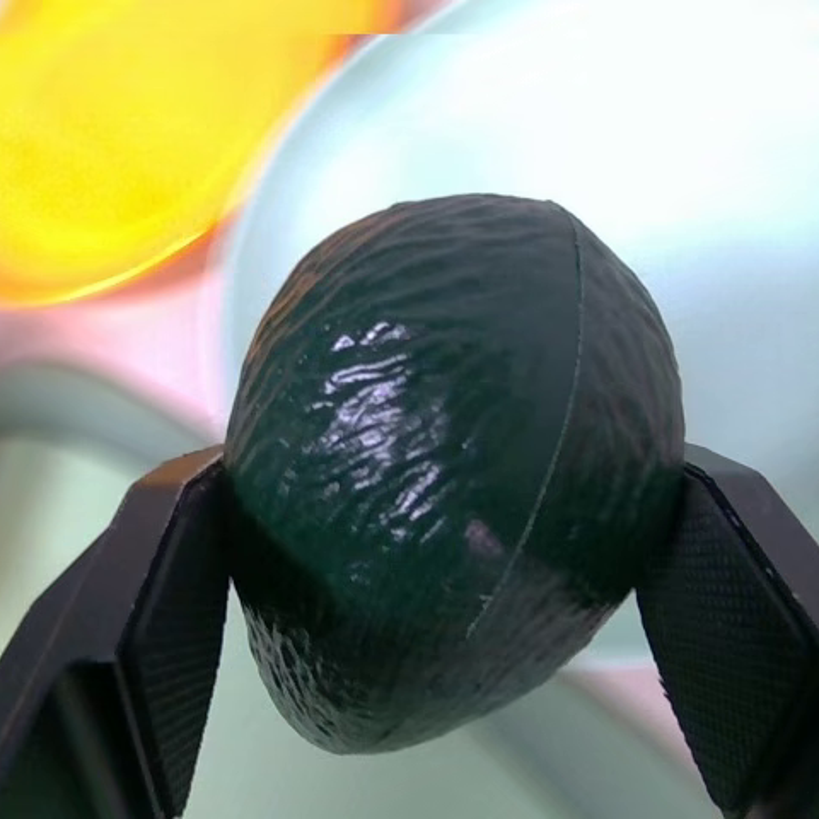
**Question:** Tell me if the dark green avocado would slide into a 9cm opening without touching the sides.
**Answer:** yep

